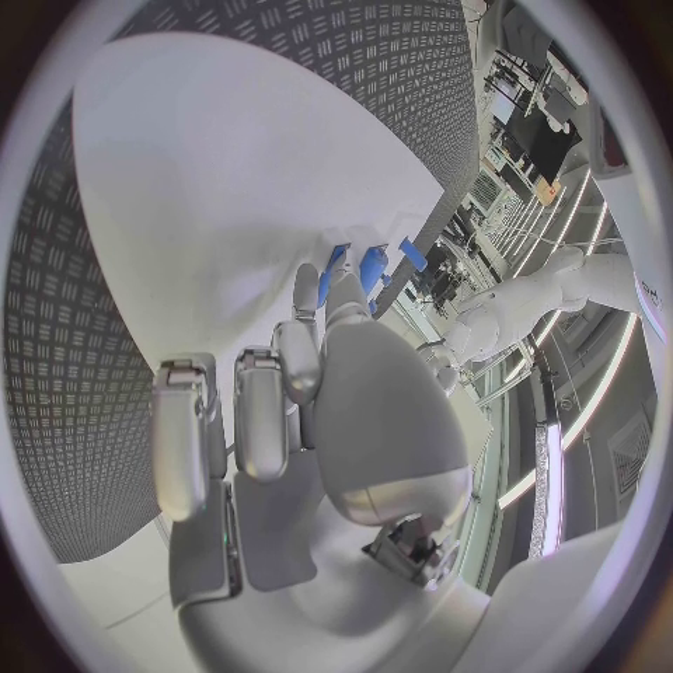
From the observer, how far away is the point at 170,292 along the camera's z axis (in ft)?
0.203

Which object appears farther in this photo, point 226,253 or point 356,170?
point 356,170

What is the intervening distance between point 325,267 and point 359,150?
2.47 inches

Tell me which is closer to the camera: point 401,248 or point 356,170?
point 356,170

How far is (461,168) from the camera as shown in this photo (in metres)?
0.253

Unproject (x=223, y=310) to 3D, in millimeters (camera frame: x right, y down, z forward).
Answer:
(-59, -11, 95)

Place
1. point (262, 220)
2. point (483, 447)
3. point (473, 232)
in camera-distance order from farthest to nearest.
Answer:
1. point (483, 447)
2. point (473, 232)
3. point (262, 220)

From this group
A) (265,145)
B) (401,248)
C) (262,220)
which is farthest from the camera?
(401,248)

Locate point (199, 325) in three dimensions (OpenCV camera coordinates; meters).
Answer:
(-0.069, -0.004, 0.087)

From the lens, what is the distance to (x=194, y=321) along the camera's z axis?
0.269 ft

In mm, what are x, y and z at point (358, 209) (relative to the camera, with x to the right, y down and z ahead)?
(21, -74, 126)

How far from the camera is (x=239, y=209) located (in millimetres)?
65

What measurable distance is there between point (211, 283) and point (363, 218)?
0.116 metres

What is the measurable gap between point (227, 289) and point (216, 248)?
0.022 meters

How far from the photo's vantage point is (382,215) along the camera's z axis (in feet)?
0.509

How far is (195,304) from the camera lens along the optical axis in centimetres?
7.7

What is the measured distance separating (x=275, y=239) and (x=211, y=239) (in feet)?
0.115

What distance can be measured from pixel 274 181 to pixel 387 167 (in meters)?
0.093

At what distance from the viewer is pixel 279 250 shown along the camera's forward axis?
0.323 feet

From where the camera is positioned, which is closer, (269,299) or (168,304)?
(168,304)

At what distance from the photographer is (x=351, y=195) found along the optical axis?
109 mm

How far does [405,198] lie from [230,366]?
0.209 m

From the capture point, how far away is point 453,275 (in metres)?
1.630
